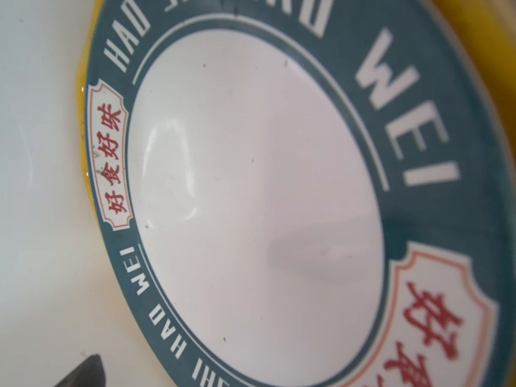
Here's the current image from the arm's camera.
To point right at the lettered plate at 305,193, I need to shift 2.1 cm to the right and 5.7 cm up.
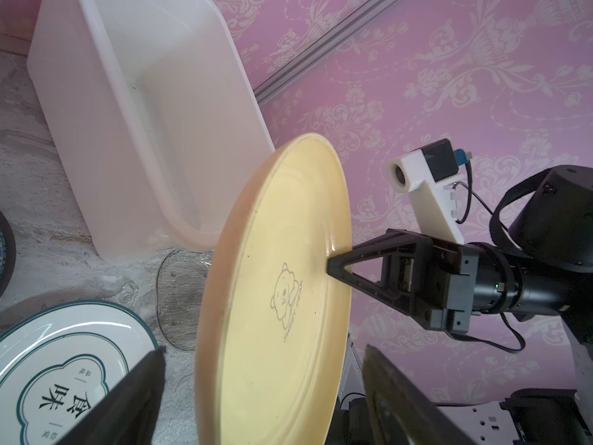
To point right at the cream plate at 45,373, I need to shift 21.0 cm to the left and 14.7 cm down.
